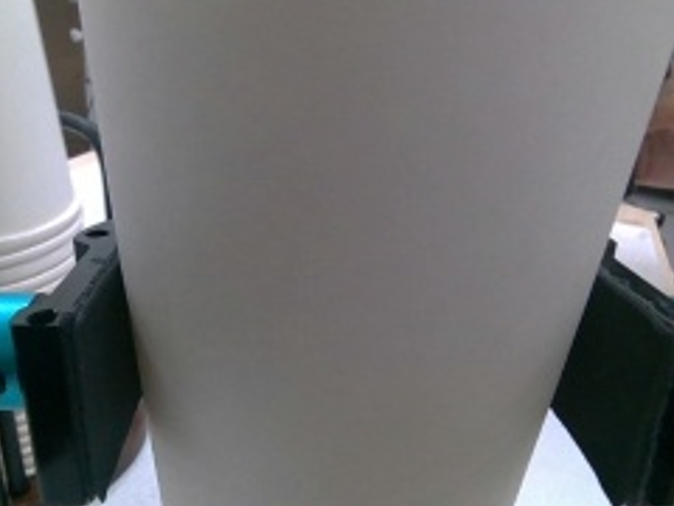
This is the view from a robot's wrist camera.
Along the camera's viewing axis, the spot at pixel column 82, row 479 is 3.0 inches out.
The spot at pixel column 596, row 215 has a depth from the camera of 2.7 inches.
The distance between the camera and the spot at pixel column 419, row 316 comes out to 2.5 inches.
The spot at pixel column 276, row 279 appears at a camera distance of 2.4 inches.
